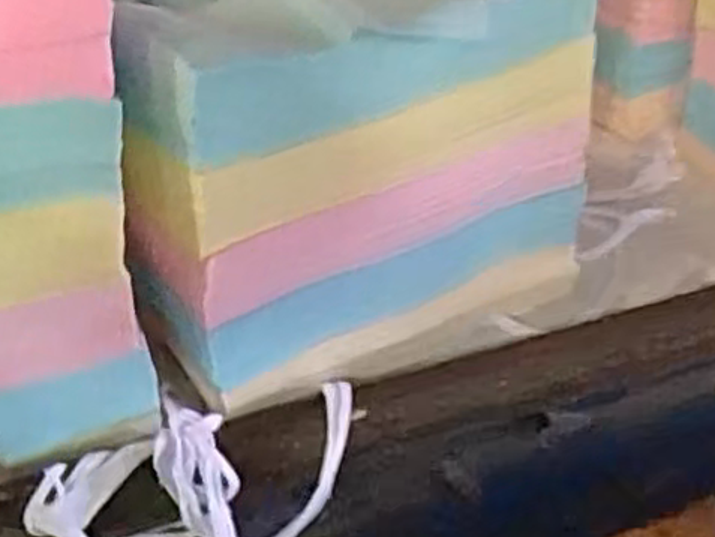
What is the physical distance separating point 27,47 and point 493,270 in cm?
39.4

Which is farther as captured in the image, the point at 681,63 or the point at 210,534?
the point at 681,63

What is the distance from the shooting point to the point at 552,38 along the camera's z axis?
2.284 feet

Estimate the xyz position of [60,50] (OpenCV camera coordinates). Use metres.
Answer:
(-0.156, -0.115, 0.518)

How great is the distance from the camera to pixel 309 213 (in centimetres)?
63.3

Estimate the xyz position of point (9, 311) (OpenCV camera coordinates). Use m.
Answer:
(-0.203, 0.025, 0.575)

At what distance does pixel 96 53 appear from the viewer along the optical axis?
20.64 inches

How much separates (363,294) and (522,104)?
0.172m

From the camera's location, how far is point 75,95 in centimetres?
53.3

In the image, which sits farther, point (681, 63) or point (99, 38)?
point (681, 63)

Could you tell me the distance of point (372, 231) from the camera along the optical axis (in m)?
0.675

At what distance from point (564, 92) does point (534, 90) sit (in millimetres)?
28

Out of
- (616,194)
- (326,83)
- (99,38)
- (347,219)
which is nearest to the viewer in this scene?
(99,38)

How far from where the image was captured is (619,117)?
3.393ft

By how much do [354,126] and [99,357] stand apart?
21.6 cm

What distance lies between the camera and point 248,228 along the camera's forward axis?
0.615m

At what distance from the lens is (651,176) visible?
0.982 metres

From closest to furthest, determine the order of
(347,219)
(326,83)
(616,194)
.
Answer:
(326,83) → (347,219) → (616,194)

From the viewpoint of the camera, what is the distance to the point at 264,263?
0.637 m

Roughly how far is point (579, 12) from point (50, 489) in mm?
481

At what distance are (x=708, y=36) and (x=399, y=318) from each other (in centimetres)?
44.5

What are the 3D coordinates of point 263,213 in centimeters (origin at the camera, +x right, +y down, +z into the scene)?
(-5.9, -3.4, 61.3)

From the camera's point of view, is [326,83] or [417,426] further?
[417,426]
